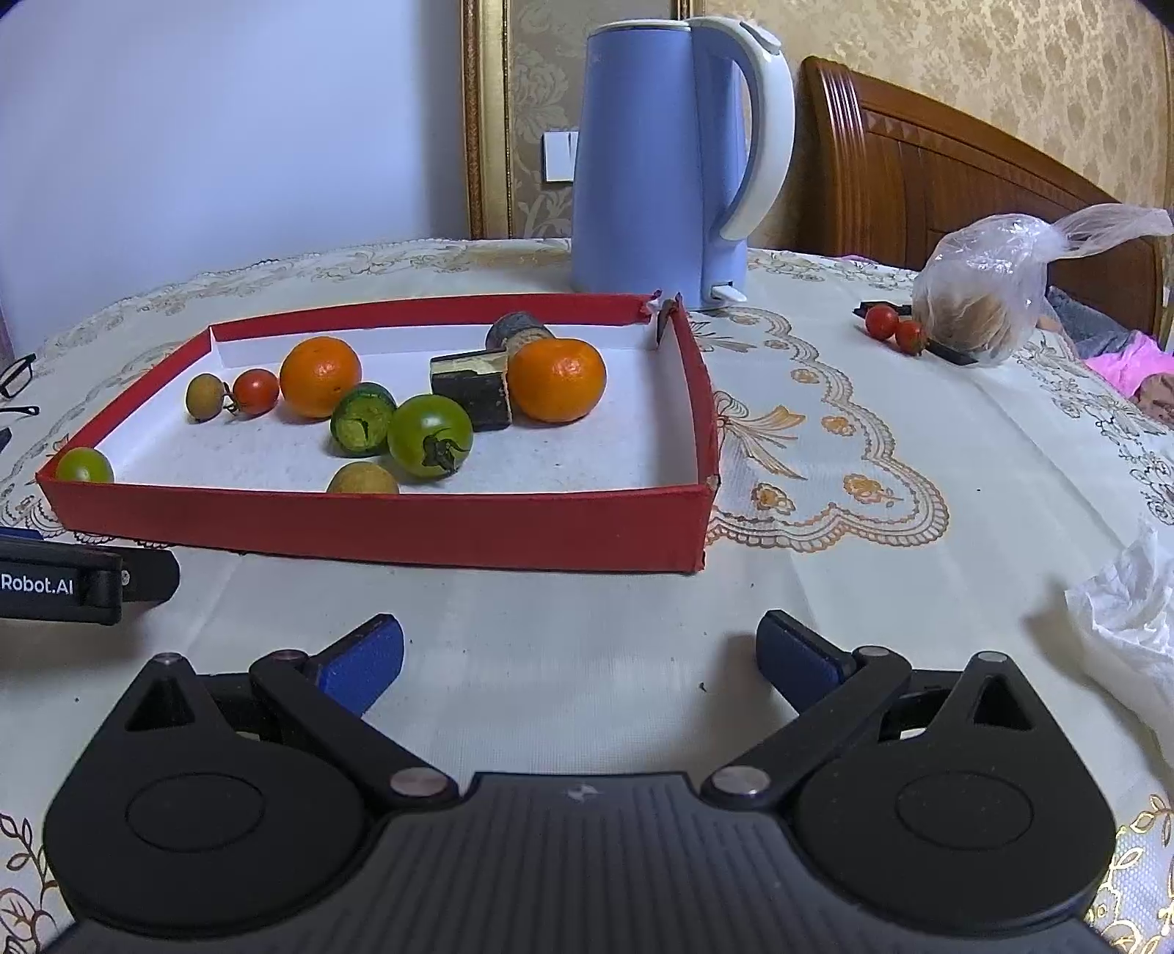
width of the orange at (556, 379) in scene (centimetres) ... 4.4
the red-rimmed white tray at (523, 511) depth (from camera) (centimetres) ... 15.8
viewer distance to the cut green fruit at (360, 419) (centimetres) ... 22.4
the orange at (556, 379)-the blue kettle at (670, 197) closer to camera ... orange
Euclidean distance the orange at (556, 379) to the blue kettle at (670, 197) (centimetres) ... 20.8
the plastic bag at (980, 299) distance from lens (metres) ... 0.301
